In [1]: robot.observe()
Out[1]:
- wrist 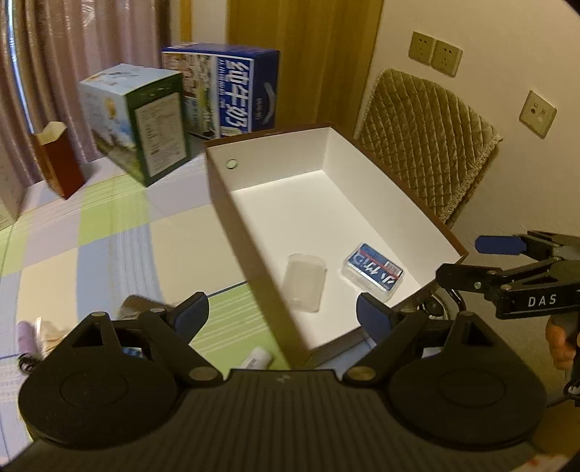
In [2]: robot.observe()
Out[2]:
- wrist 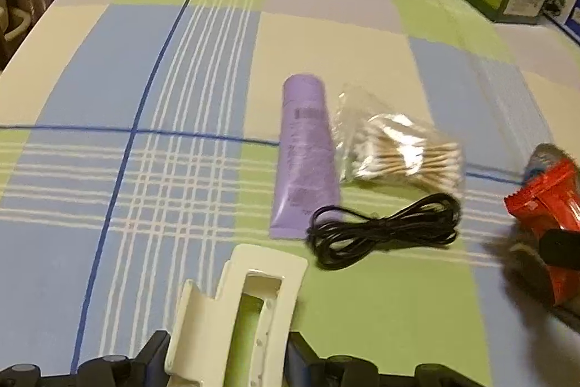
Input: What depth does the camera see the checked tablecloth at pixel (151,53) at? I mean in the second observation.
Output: Roughly 29.3 centimeters
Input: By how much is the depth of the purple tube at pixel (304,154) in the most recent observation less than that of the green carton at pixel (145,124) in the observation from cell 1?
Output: 16.2 centimeters
